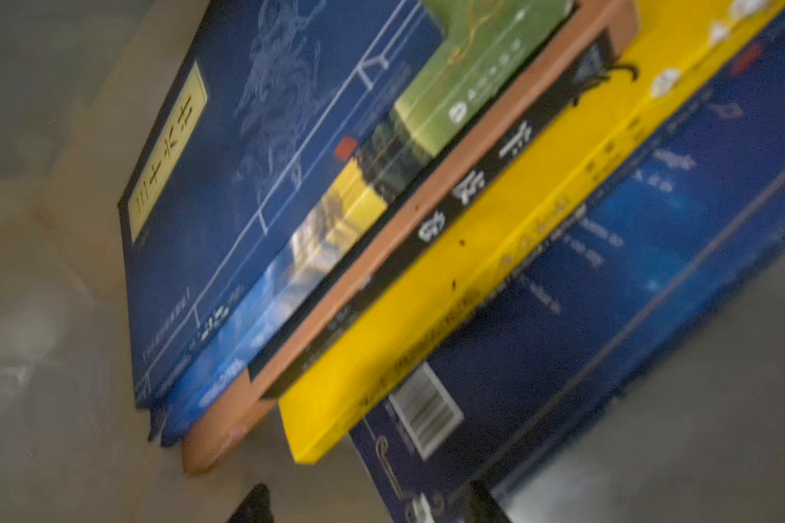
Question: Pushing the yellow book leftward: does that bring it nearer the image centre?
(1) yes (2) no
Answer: (1)

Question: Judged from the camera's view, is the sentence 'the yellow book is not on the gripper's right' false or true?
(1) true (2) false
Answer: (2)

